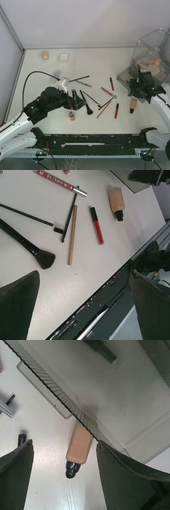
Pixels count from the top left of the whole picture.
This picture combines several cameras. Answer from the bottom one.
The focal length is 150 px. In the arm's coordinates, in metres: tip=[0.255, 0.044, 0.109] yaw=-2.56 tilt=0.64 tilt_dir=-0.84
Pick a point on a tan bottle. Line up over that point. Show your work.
Tan bottle: pixel (79, 444)
Spot straight below the gripper: (72, 419)
Offset right in the picture ≈ 0.013 m
Offset up in the picture ≈ -0.030 m
Picture right, in the arm's axes = (cos(yaw), sin(yaw)) = (cos(-2.56), sin(-2.56)) = (-0.836, -0.549)
Picture up, in the arm's axes = (-sin(yaw), cos(yaw)) = (0.549, -0.836)
Move = offset right * picture right + offset up * picture up = 0.013 * (-0.836, -0.549) + (-0.030) * (0.549, -0.836) = (-0.027, 0.018) m
Goal = tip + move = (0.255, 0.044) + (-0.027, 0.018) = (0.228, 0.062) m
Length of the move = sqrt((-0.027)^2 + 0.018^2) = 0.032 m
Already lined up (within 0.02 m)? 0.032 >= 0.02, so no
